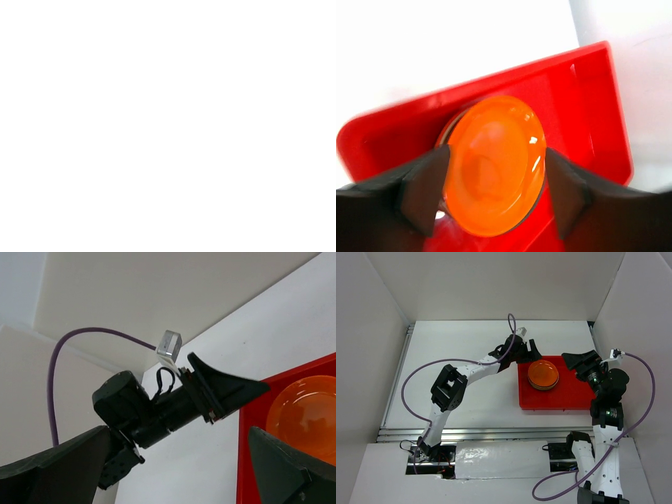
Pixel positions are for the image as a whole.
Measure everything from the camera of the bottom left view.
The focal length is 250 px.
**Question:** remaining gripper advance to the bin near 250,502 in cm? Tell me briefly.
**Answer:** About 4 centimeters, forward only.

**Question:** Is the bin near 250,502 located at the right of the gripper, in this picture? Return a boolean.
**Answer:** true

